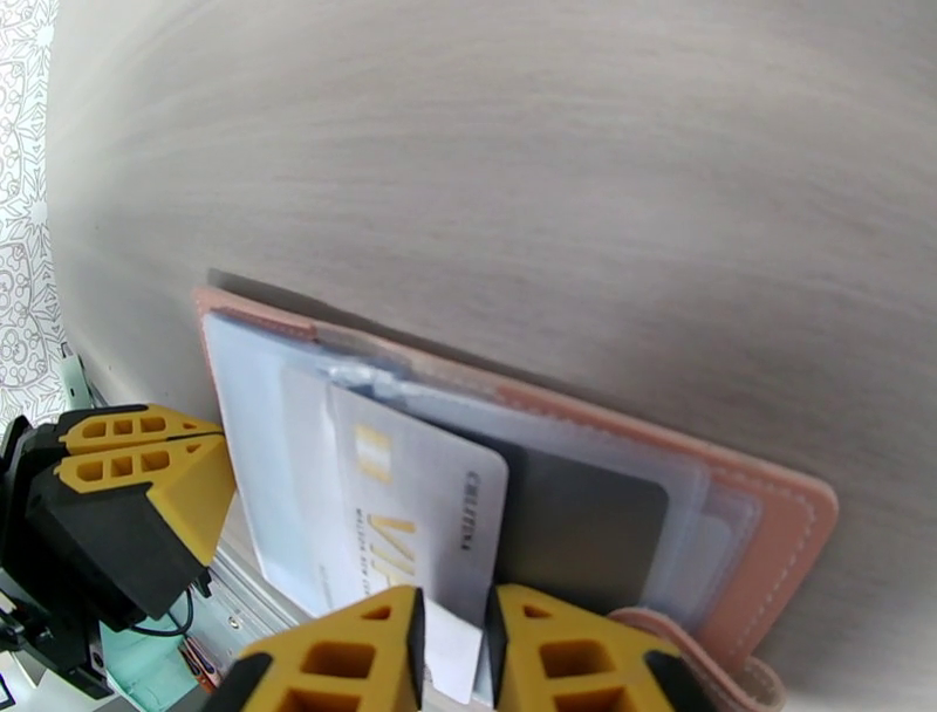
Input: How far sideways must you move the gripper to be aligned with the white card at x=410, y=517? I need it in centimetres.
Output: left by 1.3 cm
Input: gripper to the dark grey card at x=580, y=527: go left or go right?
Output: right
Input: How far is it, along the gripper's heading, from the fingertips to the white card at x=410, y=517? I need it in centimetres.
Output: approximately 1.2 cm
